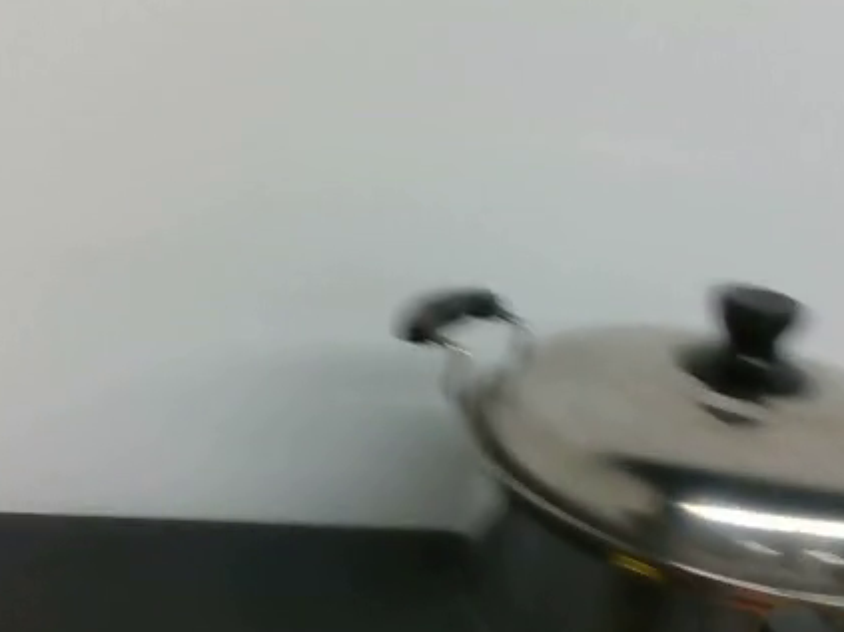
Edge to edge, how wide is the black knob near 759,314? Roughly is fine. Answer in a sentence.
I'd put it at 3 cm.
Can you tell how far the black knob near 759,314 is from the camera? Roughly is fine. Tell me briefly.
About 51 cm from the camera.
